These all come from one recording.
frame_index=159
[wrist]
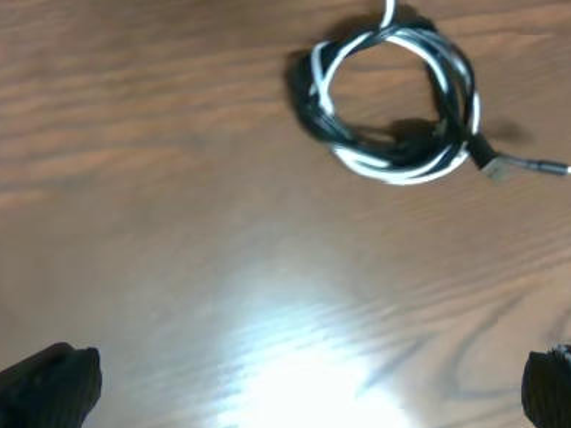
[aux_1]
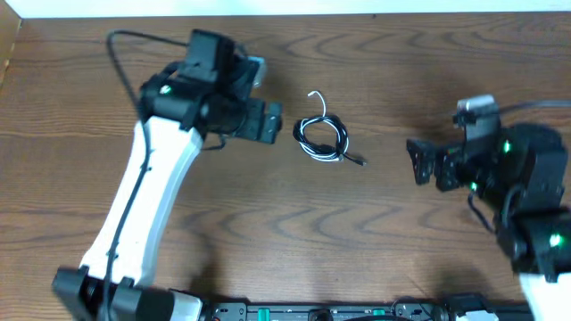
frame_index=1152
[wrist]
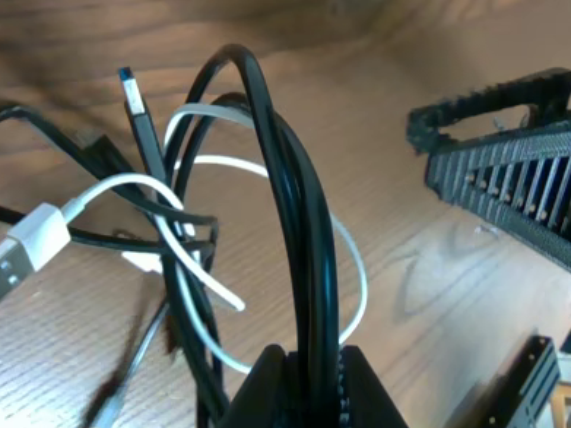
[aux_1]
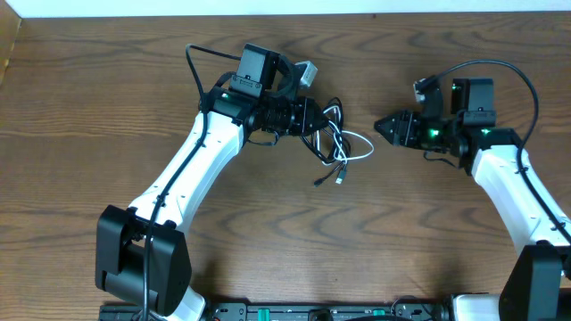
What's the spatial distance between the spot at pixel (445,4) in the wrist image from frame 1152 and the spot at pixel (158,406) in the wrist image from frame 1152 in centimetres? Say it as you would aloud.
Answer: forty-four centimetres
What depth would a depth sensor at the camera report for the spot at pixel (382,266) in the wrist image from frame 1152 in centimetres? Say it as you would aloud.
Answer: thirty-nine centimetres
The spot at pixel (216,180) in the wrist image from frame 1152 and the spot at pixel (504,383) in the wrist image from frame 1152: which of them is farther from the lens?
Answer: the spot at pixel (504,383) in the wrist image from frame 1152
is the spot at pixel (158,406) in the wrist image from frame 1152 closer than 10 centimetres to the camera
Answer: no
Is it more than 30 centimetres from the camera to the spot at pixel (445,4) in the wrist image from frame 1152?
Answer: yes
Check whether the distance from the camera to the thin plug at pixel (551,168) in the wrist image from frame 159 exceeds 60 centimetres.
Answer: no
